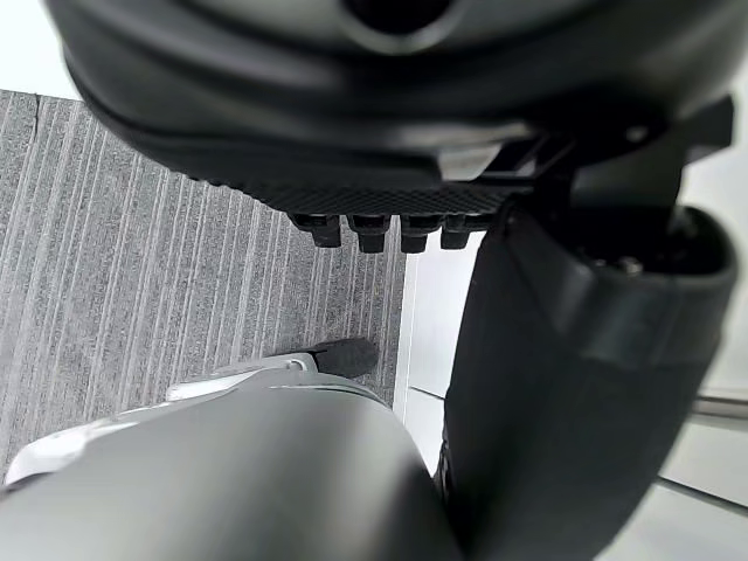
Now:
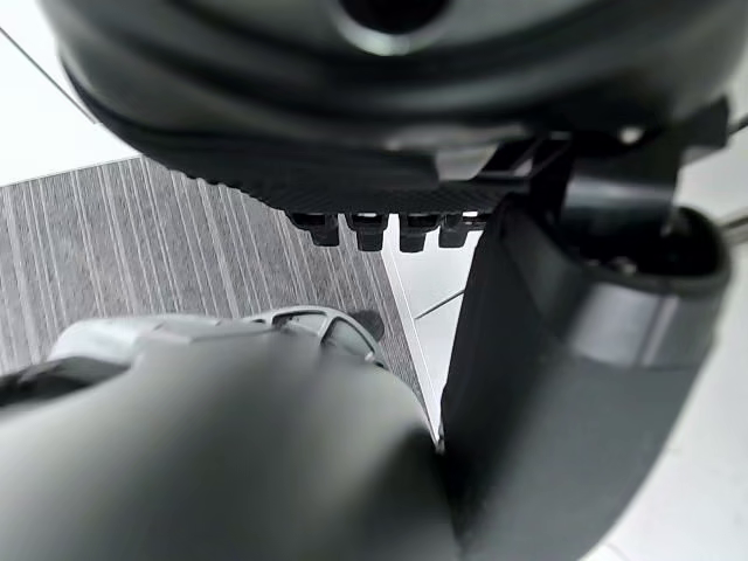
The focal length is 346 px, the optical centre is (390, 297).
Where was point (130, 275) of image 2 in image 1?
[159, 232]
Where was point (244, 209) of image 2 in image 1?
hidden
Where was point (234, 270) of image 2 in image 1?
[258, 266]
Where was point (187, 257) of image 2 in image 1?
[219, 237]
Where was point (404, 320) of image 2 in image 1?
[398, 376]
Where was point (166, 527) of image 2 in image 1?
out of view
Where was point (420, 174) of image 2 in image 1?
on the gripper
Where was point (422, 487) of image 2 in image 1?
on the gripper
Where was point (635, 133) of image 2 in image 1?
moved
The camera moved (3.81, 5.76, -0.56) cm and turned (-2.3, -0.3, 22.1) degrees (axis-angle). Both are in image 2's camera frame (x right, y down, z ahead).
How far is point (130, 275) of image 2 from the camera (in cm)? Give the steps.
Match in image 1: (159, 232)
Lens distortion: small
With the camera's turn undone = (159, 232) rotated by (2.3, 0.3, -22.1) degrees = (151, 310)
Parallax in y = 310 − 275 = 35 px
Pixels from centre = 310 − 297 = 13 px
Depth = (focal length × move down − pixels from centre × move ahead) ÷ parallax = (346 × 5.76 − 13 × (-0.56)) ÷ 35 = (1992.96 − (-7.28)) ÷ 35 = 2000.24 ÷ 35 = 57.1 cm
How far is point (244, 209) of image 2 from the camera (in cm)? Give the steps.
Match in image 1: hidden, so can't triangulate
Depth ≈ 61.9 cm
